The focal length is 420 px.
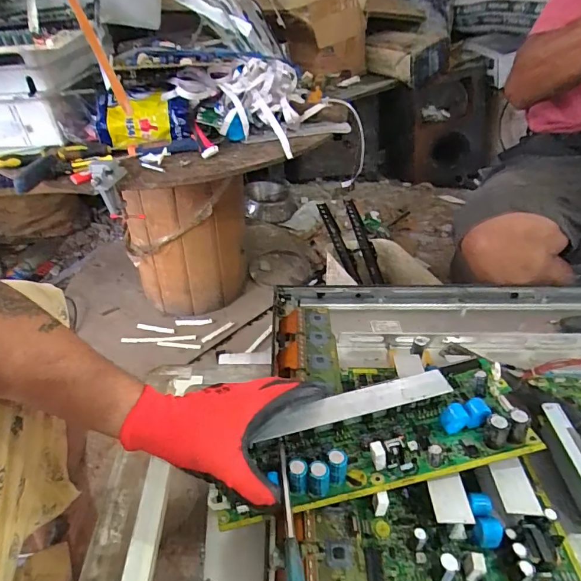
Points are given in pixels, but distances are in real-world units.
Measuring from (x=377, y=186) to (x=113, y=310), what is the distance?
1170mm

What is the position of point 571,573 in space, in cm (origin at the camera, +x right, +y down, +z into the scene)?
(22.7, 23.2, 36.8)

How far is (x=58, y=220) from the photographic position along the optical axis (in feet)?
4.382

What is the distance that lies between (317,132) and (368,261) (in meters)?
0.435

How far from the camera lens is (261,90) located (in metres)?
0.718

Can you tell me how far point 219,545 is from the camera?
16.58 inches

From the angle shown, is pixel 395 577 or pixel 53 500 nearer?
pixel 395 577

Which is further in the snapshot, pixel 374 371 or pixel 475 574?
pixel 374 371

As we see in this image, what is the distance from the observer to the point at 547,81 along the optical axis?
75.7cm

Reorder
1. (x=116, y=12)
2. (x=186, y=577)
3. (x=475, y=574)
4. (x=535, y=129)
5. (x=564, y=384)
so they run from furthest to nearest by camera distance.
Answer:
1. (x=535, y=129)
2. (x=116, y=12)
3. (x=186, y=577)
4. (x=564, y=384)
5. (x=475, y=574)

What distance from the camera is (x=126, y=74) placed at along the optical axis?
2.345ft

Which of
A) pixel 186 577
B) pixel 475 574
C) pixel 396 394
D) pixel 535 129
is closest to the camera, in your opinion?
pixel 475 574

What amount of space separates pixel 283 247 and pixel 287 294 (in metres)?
0.701

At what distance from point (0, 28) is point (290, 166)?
3.974 ft

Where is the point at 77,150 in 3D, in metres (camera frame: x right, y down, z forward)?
(-0.355, -0.230, 0.670)

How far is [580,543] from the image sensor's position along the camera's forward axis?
0.409 m

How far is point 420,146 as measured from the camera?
5.806 feet

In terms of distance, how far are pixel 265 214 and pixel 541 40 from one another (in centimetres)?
89.0

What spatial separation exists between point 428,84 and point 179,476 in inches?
67.34

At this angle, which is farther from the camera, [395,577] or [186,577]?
[186,577]

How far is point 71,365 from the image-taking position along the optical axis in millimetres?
342

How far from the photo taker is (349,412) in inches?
16.27

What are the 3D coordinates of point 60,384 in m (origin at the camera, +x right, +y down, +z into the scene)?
(-0.195, 0.079, 0.336)
